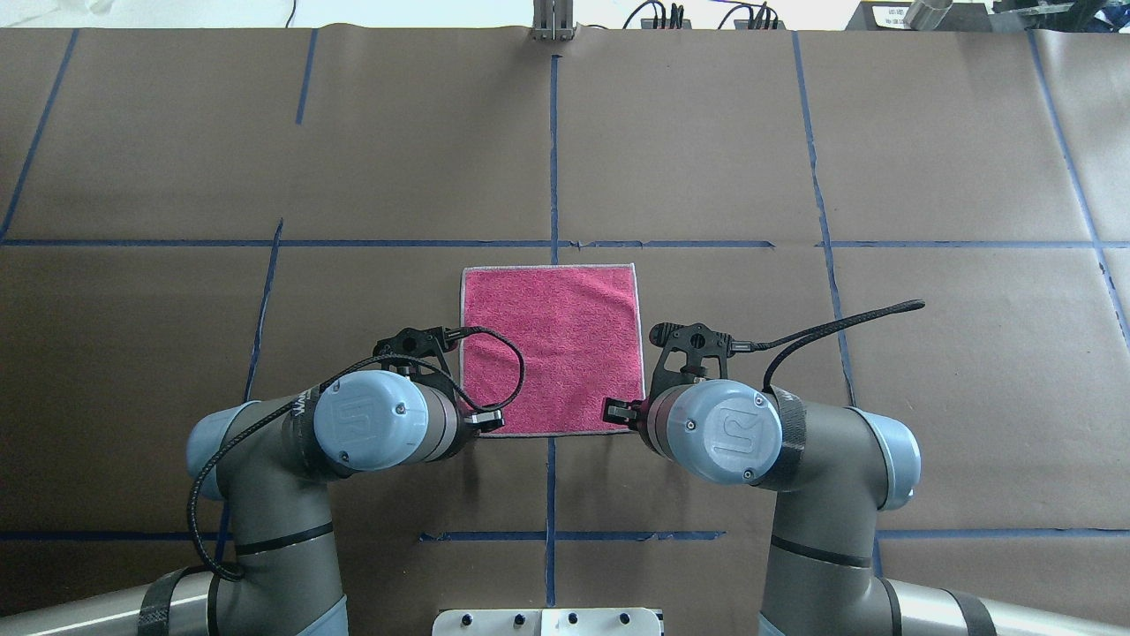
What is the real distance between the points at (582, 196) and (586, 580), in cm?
53.1
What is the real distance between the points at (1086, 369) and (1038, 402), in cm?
8.4
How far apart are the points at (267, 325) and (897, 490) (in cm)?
77.6
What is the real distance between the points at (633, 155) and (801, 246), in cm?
28.4
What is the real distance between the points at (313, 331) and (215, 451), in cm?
38.2
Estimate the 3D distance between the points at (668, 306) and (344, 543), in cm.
51.6
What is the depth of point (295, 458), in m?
0.49
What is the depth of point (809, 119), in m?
0.98
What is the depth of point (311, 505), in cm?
50.0
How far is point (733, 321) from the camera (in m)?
0.86
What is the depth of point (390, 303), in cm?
86.2
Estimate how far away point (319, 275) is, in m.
0.88
